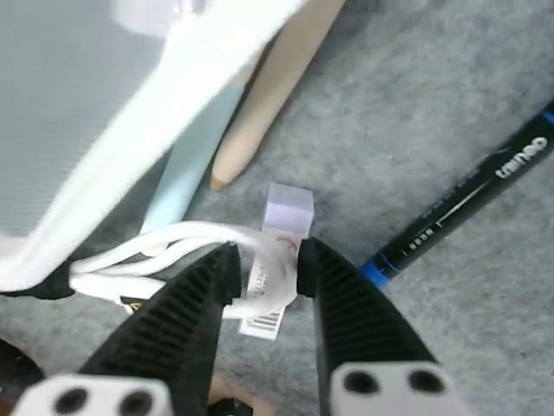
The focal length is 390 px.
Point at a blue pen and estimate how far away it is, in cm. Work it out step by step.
Position in the image: (467, 186)
Opposite edges: (457, 185), (478, 210)
Size in pixels = √((478 - 457)² + (210 - 185)²) = 33 px
Real size ≈ 1.0 cm
Distance from the camera = focal length × real size / size in pixels = 390 × 1.0 / 33 = 11.8 cm
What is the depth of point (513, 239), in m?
0.139
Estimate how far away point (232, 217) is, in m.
0.142
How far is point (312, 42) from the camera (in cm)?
10.9
